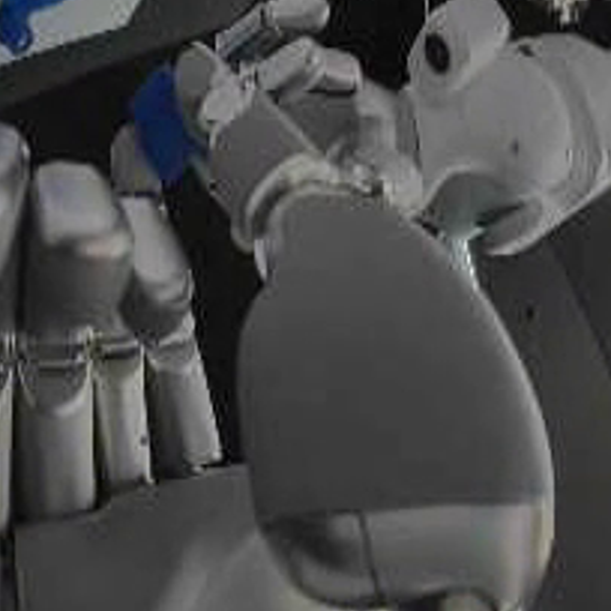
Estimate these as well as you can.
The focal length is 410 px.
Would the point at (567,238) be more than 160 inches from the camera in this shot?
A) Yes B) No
B
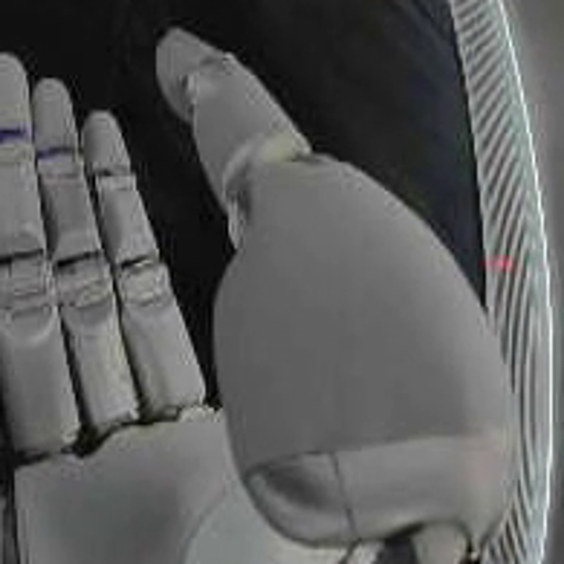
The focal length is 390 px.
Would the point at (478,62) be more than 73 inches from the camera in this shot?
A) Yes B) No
B
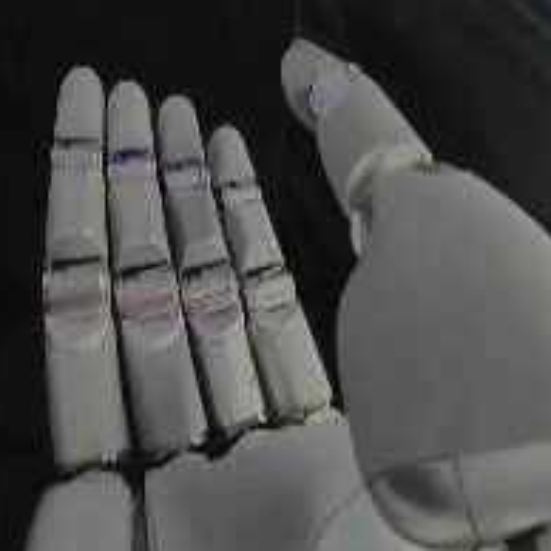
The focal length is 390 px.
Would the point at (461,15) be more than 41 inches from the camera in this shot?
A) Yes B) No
B
